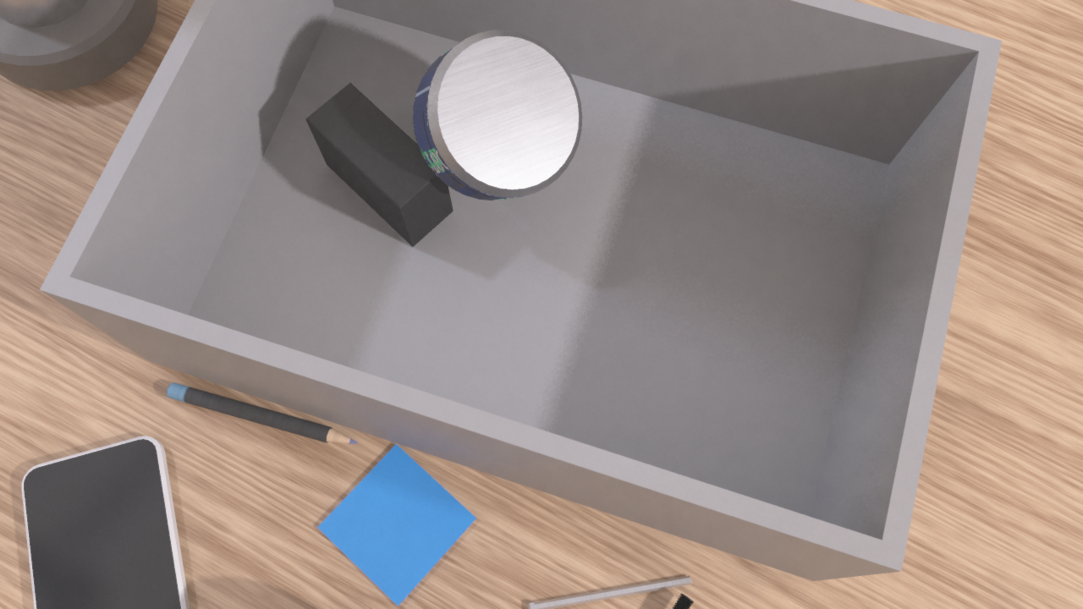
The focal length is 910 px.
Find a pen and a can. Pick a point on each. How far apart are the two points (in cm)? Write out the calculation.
Pen: at (255, 414), depth ≈ 49.1 cm
Can: at (497, 116), depth ≈ 45.8 cm
Offset across the image ≈ 20.3 cm
Depth offset = 49.1 - 45.8 = 3.3 cm
Straight-line distance = √(offset across the image² + depth offset²) = √(20.3² + 3.3²) = 20.6 cm
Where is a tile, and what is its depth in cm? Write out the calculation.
Pixel: (397, 523)
Edge pixels: (358, 566), (436, 481)
Size in the image = √((436 - 358)² + (566 - 481)²) = 115 px
Real size ≈ 5.9 cm
Distance = focal length · real size / size in the image = 910 · 5.9 / 115 = 46.7 cm
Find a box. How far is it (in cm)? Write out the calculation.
Pixel: (380, 164)
Edge pixels: (322, 105), (439, 221)
Size in the image = √((439 - 322)² + (221 - 105)²) = 165 px
Real size ≈ 9.0 cm
Distance = focal length · real size / size in the image = 910 · 9.0 / 165 = 49.6 cm
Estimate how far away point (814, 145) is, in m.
0.552
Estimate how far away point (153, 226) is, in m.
0.451
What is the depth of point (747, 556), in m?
0.464
